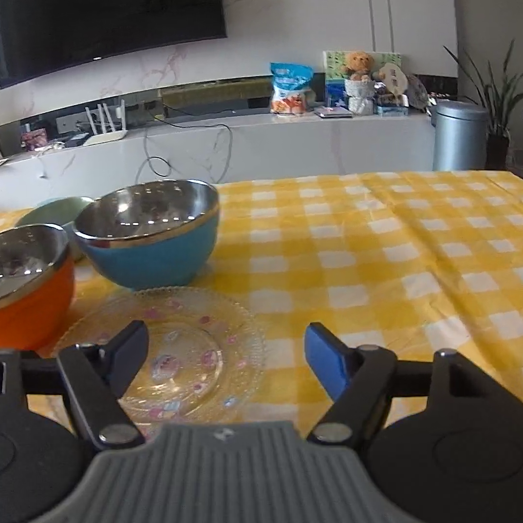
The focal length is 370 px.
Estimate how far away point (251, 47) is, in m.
1.597
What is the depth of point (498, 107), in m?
1.389
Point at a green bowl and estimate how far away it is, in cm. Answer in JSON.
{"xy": [60, 211], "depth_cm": 42.5}
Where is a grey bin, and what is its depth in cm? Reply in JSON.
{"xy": [460, 125], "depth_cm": 123.4}
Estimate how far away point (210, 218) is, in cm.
29.2
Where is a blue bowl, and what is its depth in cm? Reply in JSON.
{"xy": [147, 248], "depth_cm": 27.0}
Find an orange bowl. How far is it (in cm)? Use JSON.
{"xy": [19, 261], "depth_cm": 29.9}
